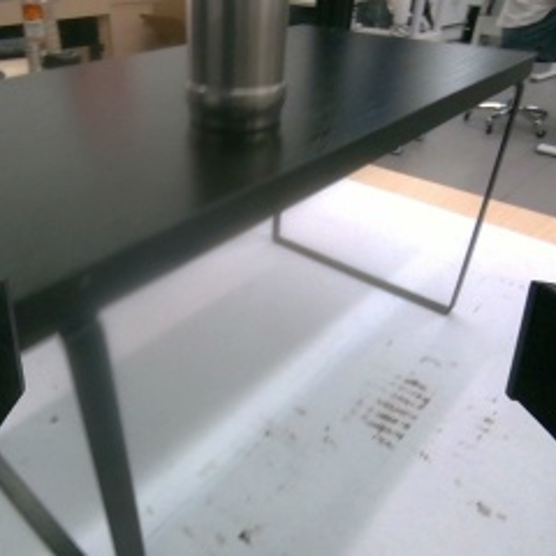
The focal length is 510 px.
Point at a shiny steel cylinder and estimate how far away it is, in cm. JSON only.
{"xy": [239, 28], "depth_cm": 18.1}
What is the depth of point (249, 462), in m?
0.33
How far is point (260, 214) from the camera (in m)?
0.17
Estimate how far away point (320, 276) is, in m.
0.51
